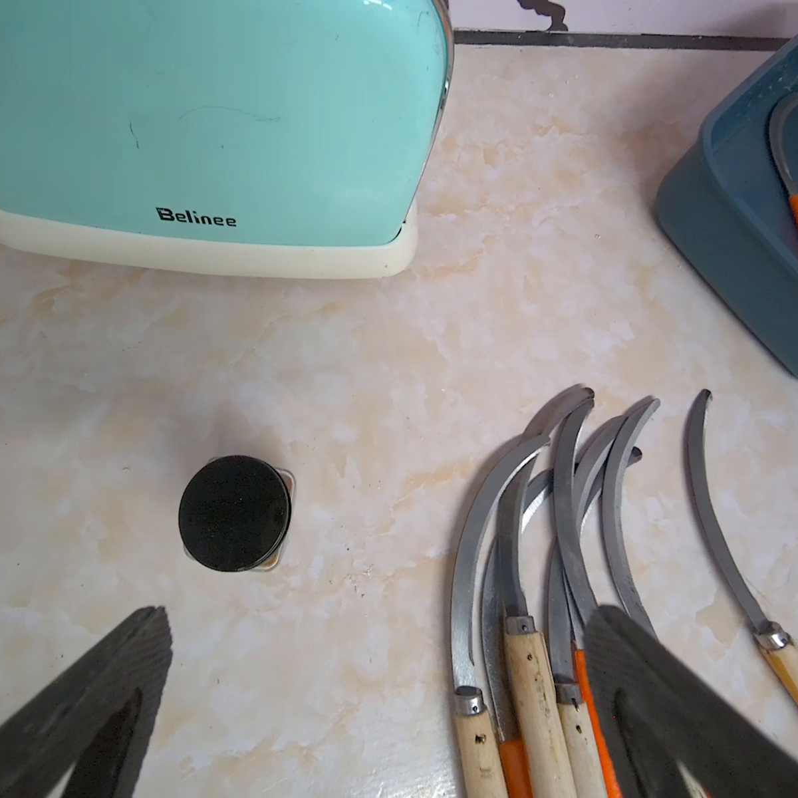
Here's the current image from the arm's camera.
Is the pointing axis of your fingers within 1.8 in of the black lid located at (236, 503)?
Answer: No
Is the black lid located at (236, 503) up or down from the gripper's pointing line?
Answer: Down
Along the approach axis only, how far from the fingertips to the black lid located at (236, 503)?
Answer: 7.4 cm
